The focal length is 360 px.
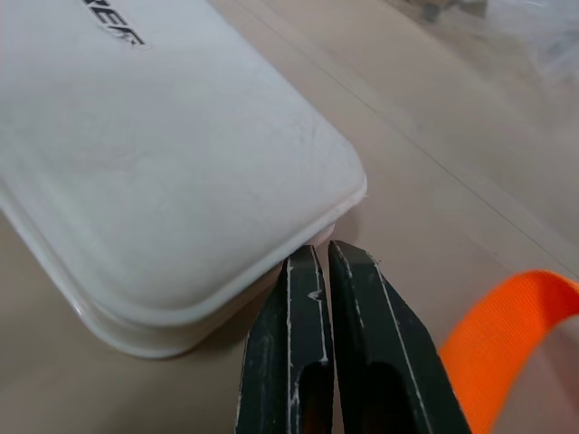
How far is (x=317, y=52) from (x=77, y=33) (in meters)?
0.125

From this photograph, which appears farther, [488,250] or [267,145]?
[488,250]

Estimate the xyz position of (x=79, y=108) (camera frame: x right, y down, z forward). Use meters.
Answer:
(-0.049, -0.026, 0.084)

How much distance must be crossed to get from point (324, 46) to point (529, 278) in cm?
15.0

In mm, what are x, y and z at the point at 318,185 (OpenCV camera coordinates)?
(9, -9, 98)

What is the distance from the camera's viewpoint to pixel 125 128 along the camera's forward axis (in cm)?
8.5

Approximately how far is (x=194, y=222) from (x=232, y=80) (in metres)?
0.053

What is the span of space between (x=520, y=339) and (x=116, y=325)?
11.6cm

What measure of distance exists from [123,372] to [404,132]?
15.6 cm

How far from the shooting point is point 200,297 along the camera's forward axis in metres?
0.073

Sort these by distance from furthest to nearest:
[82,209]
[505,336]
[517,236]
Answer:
[517,236], [505,336], [82,209]

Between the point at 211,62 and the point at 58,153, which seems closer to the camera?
the point at 58,153

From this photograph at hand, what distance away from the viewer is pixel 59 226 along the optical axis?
7.3 cm

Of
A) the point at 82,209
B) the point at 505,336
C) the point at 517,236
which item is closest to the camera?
the point at 82,209

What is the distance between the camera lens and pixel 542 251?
161 mm

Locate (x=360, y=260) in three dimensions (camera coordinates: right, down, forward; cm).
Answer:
(1.7, 1.0, 7.9)

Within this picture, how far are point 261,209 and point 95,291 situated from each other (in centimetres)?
3.9

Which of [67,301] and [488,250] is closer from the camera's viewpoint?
[67,301]

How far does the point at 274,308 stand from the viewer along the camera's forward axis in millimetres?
68

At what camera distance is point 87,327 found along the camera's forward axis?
0.086m

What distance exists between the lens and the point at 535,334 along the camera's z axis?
11.3 centimetres

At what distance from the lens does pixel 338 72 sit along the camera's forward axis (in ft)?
0.609

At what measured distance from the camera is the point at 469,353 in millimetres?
105
